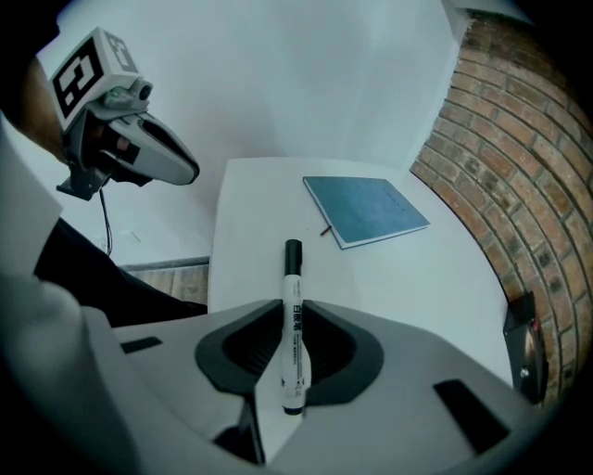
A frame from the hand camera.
Judging from the image, how far is the black cap at pixel (293, 270) from point (382, 299), in inches? Answer in a sentence. -> The black cap at pixel (293, 270) and point (382, 299) sit about 4.1 inches from each other.
Judging from the image, how far is point (342, 305) from point (199, 256), in inches? Answer in a sentence. -> Point (342, 305) and point (199, 256) sit about 35.5 inches from each other.
Judging from the image, how far is point (248, 259) from point (337, 127), in inches? Answer in a sentence. -> Point (248, 259) and point (337, 127) sit about 15.0 inches from each other.
Judging from the image, how far is point (372, 166) from point (208, 150), in inches? Answer in a sentence. -> Point (372, 166) and point (208, 150) sit about 19.0 inches from each other.
How far away does the black cap at pixel (293, 270) sit from the point where this was shot, in inches? Answer in a sentence. -> The black cap at pixel (293, 270) sits 5.2 inches from the camera.
Tell me how far into the scene point (248, 259) sits, measured from the camera. Report lengths in inches. Answer in a sentence. -> From where the picture was taken, point (248, 259) is about 5.8 inches away.
I want the one farther from the camera, point (199, 256) or point (342, 305). Answer in a sentence. -> Of the two, point (199, 256) and point (342, 305), the farther is point (199, 256).
